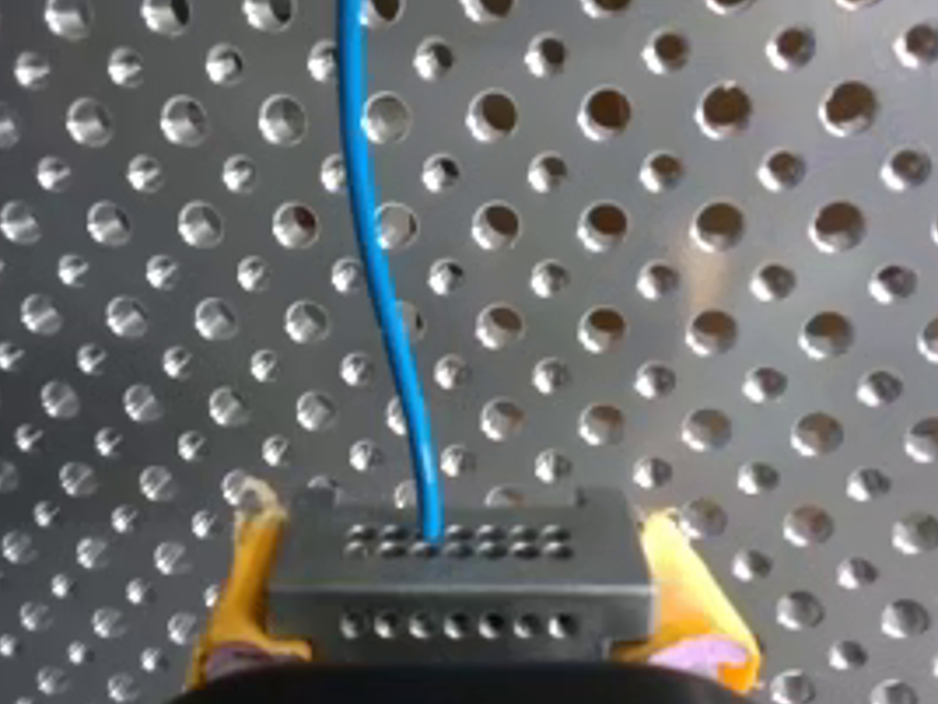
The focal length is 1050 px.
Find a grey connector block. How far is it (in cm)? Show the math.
Location: (526, 590)
Endpoints: (271, 576), (649, 576)
Span in the image = 649 − 271 = 378 px
Actual span ≈ 4.2 cm
Distance from the camera = focal length × actual span ÷ span in the image = 1050 × 4.2 ÷ 378 = 11.7 cm
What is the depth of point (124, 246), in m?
0.216
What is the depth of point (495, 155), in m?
0.192
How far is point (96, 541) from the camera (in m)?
0.251
